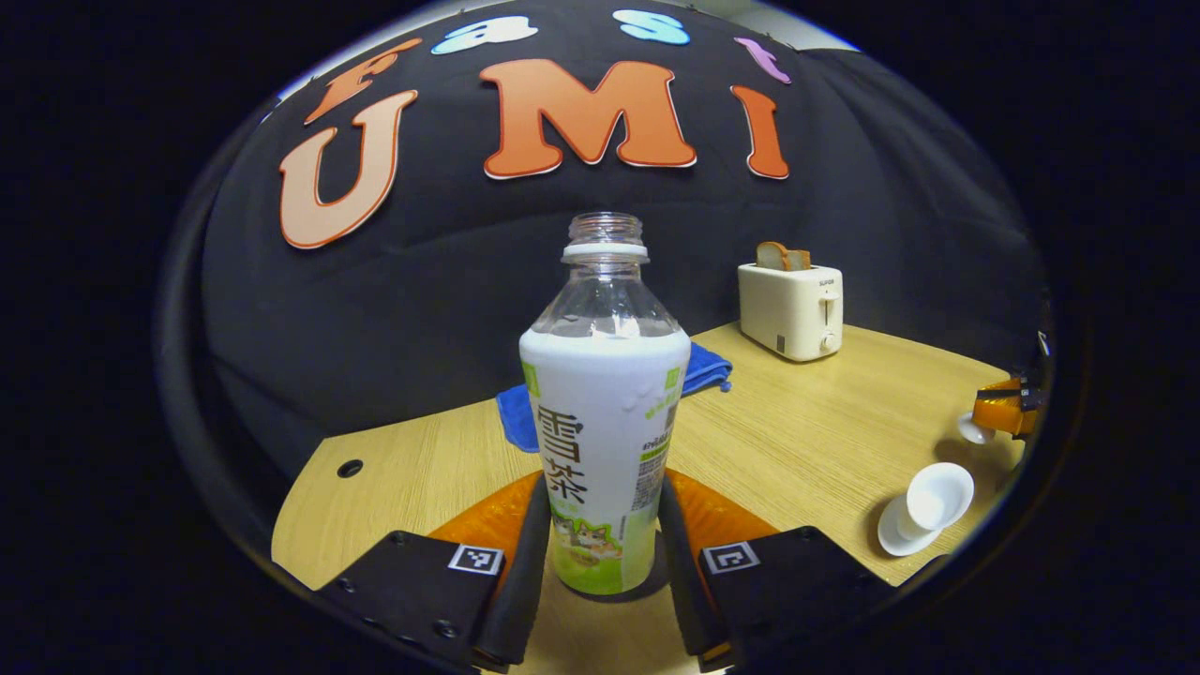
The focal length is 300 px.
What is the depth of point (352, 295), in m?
0.319
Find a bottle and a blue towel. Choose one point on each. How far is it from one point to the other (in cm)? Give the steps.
Bottle: at (606, 345), depth ~ 7.3 cm
Blue towel: at (710, 368), depth ~ 38.5 cm
Gap in the image plane ~ 15.4 cm
Depth gap = 38.5 - 7.3 = 31.2 cm
Straight-line distance = sqrt(gap in the image plane**2 + depth gap**2) = sqrt(15.4**2 + 31.2**2) = 34.8 cm
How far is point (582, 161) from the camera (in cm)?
36.1
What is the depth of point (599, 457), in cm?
7.9
